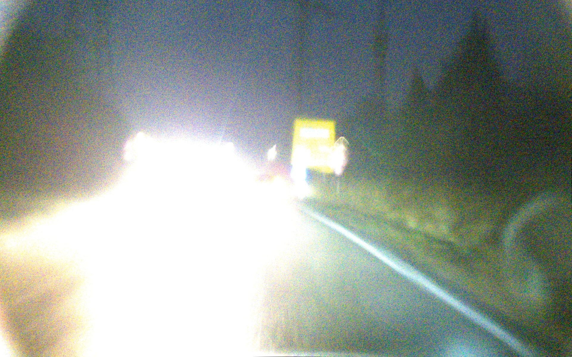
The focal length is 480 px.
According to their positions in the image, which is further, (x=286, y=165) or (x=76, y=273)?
(x=286, y=165)

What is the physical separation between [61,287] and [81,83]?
2982 cm

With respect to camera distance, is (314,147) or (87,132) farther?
(314,147)

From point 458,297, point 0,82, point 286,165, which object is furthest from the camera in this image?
point 286,165

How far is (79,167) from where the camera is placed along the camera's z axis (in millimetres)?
30784

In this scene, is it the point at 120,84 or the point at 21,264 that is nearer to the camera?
the point at 21,264

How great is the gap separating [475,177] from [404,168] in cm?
901

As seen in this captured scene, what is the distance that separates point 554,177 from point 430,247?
19.0 feet

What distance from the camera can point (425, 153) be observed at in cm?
2388

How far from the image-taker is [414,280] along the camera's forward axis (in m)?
7.15

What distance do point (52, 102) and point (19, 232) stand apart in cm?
1683

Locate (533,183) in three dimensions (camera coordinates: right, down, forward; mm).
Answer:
(7363, 231, 14595)

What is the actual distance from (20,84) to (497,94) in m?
21.2

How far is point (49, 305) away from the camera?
18.3 ft

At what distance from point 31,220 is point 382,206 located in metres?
14.4

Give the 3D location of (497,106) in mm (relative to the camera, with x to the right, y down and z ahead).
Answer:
(7618, -2424, 17675)

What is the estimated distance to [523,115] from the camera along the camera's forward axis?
49.7 feet

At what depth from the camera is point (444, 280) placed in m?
7.15

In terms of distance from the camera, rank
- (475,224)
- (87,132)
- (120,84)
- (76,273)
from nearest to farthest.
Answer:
(76,273)
(475,224)
(120,84)
(87,132)

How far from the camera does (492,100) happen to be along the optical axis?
19270 millimetres

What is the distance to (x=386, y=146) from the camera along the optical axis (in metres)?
31.3

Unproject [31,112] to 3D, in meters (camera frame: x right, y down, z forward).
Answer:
(-11.94, -2.77, 22.15)

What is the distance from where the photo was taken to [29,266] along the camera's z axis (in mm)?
8082
